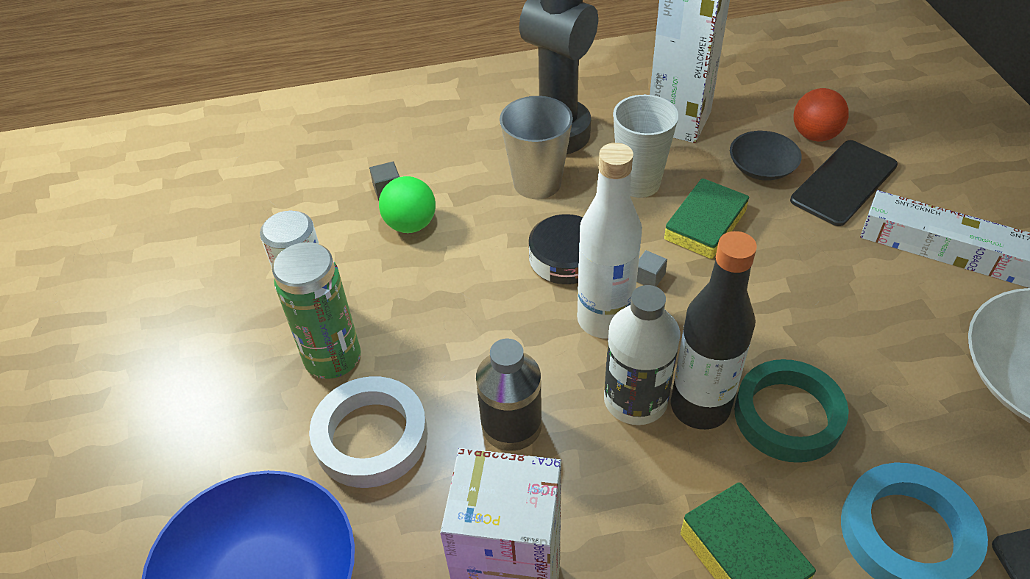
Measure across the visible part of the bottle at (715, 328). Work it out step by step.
Physical size ~ 5.8 cm
Opposite edges: (685, 321), (751, 338)
Size in pixels = sqrt((751 - 685)**2 + (338 - 321)**2) = 68 px
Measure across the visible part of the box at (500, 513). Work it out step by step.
Physical size ~ 8.0 cm
Opposite edges: (444, 513), (560, 514)
Size in pixels = sqrt((560 - 444)**2 + (514 - 513)**2) = 116 px
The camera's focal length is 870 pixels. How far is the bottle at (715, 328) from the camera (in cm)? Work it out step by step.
Depth = focal length * physical size / size in pixels = 870 * 5.8 / 68 = 74.2 cm
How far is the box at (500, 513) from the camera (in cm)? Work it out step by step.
Depth = focal length * physical size / size in pixels = 870 * 8.0 / 116 = 60.0 cm
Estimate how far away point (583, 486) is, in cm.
81.6
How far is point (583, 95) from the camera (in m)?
1.21
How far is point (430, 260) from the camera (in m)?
1.01
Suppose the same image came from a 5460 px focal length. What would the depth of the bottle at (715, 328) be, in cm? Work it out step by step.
Depth = focal length * physical size / size in pixels = 5460 * 5.8 / 68 = 465.7 cm
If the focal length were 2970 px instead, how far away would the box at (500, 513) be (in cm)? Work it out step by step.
Depth = focal length * physical size / size in pixels = 2970 * 8.0 / 116 = 204.8 cm
